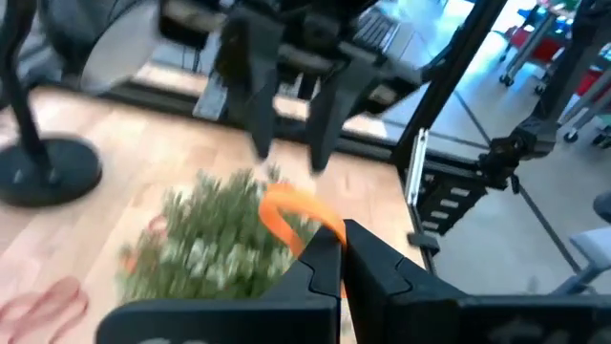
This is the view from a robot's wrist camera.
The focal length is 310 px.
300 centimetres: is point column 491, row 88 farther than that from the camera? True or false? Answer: True
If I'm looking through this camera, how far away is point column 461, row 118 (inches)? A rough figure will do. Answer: Approximately 119 inches
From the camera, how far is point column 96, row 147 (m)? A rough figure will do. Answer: Approximately 0.50 metres
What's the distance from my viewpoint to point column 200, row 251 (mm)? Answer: Approximately 189 millimetres
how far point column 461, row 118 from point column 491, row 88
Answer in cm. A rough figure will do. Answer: Approximately 132 centimetres
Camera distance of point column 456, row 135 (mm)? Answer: Approximately 2737 millimetres
